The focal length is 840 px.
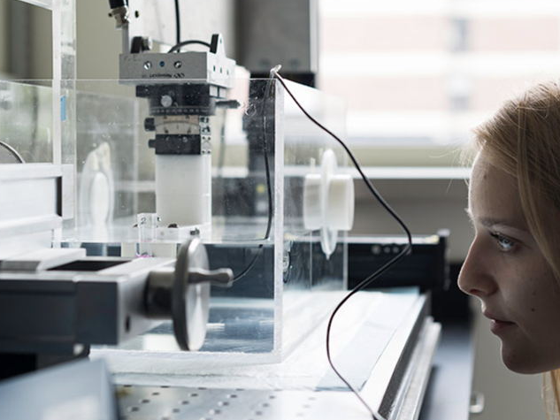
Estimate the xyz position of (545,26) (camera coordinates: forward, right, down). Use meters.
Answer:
(2.32, 0.74, -0.51)

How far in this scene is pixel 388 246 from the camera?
158 cm

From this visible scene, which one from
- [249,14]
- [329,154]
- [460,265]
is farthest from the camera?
[460,265]

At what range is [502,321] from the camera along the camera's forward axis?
35.4 inches

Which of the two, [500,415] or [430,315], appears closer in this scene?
[430,315]

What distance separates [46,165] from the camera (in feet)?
2.05

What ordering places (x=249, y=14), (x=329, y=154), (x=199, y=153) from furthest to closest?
(x=249, y=14) > (x=329, y=154) > (x=199, y=153)

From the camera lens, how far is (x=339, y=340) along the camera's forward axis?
1.04 meters

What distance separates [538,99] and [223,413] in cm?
46

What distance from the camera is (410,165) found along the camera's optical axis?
7.92 feet

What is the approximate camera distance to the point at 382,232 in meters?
2.24

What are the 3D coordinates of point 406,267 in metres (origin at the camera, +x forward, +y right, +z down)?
(1.56, 0.24, 0.11)

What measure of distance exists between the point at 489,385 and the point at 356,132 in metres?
0.80

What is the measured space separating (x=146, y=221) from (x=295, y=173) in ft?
0.65

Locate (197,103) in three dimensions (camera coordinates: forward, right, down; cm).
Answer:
(94, -9, -12)

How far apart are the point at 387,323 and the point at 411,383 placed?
5.8 inches

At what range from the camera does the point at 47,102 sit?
102 cm

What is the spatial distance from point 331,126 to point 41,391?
2.87ft

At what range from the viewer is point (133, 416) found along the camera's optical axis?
28.0 inches

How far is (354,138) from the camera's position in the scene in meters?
2.43

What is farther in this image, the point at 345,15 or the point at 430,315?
the point at 345,15

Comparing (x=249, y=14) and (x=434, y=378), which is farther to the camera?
(x=249, y=14)

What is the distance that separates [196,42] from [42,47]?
1.39 m
